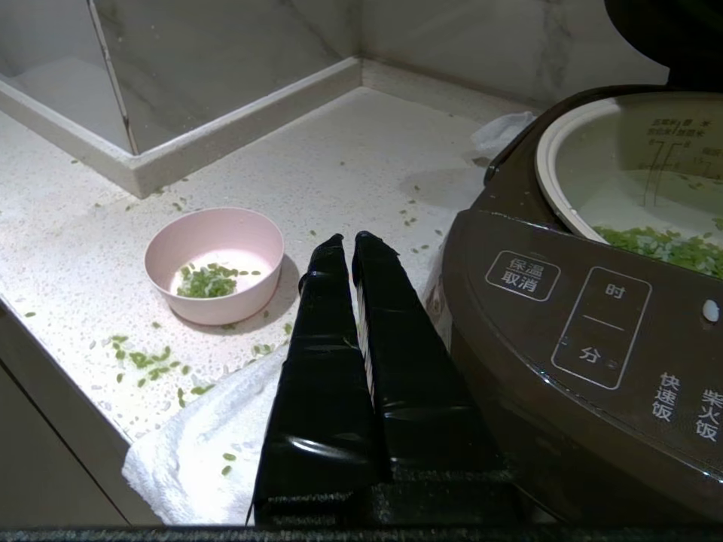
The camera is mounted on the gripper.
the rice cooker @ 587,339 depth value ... 0.161m
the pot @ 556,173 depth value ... 0.299m
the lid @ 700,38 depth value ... 0.331m
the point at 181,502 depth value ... 0.286m
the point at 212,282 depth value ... 0.420m
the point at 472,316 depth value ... 0.172m
